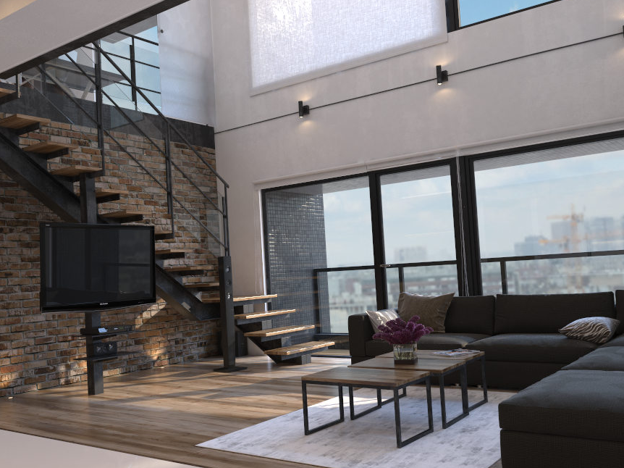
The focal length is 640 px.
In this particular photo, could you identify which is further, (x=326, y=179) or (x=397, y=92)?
(x=326, y=179)

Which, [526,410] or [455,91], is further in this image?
[455,91]

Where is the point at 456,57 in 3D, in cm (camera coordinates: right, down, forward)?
(144, -176, 646)

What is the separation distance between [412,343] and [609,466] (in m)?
1.67

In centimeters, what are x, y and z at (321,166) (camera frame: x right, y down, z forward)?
(10, -78, 739)

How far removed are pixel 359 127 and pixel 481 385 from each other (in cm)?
323

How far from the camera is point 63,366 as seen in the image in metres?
6.31

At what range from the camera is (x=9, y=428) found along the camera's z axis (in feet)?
14.6

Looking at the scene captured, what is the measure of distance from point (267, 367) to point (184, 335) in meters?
1.39

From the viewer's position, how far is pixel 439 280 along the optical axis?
6.62m

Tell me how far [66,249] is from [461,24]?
4363mm

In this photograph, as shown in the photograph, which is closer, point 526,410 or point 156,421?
point 526,410

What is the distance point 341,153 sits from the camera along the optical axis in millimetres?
7233

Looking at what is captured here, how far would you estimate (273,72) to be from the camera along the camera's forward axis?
7.81m

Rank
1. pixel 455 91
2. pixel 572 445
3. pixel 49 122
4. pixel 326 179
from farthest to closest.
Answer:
pixel 326 179 → pixel 455 91 → pixel 49 122 → pixel 572 445

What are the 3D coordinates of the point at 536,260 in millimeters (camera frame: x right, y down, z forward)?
(2100, 248, 6060)

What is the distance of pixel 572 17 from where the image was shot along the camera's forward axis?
5831 mm

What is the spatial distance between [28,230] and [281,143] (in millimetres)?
3047

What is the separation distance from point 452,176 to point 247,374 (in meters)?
2.86

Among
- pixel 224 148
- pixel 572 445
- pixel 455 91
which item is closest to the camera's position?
pixel 572 445

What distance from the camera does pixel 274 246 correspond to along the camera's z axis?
785 cm

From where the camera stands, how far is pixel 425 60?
6660 mm

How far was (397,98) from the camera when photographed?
6838mm
